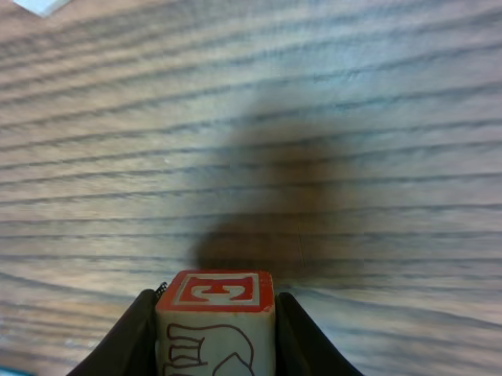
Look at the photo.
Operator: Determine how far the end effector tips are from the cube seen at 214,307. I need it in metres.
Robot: 0.016 m
